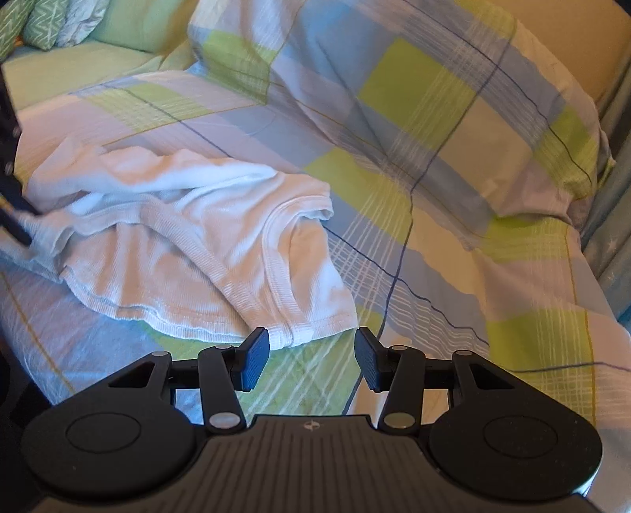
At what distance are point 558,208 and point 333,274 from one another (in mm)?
469

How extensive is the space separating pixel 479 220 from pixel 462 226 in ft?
0.126

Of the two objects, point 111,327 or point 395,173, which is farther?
point 395,173

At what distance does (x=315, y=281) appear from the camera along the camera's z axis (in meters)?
0.269

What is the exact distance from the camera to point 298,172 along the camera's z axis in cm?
39.2

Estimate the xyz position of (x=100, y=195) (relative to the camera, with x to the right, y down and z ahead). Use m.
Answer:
(-0.176, -0.061, 0.191)

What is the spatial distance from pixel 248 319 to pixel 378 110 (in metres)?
0.425

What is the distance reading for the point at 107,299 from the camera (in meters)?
0.180

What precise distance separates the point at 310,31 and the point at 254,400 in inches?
21.21

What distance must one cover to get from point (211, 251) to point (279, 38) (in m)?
0.432

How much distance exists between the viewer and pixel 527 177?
1.410ft

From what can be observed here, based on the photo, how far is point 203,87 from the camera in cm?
45.5

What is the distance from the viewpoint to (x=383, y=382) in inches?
3.79

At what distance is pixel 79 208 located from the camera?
0.182 m

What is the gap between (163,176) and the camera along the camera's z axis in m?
0.225

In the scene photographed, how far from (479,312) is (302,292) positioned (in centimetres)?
26.6

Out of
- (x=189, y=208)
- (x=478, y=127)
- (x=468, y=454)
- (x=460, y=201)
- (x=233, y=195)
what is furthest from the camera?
(x=460, y=201)

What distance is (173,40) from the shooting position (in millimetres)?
505

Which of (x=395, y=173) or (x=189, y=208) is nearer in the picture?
(x=189, y=208)

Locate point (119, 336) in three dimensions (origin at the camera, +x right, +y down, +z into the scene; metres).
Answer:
(-0.138, 0.047, 0.174)

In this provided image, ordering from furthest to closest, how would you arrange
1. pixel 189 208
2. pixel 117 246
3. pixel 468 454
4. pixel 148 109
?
pixel 148 109, pixel 189 208, pixel 117 246, pixel 468 454

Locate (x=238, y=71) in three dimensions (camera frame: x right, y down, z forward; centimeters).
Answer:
(-14.6, -38.4, 46.5)
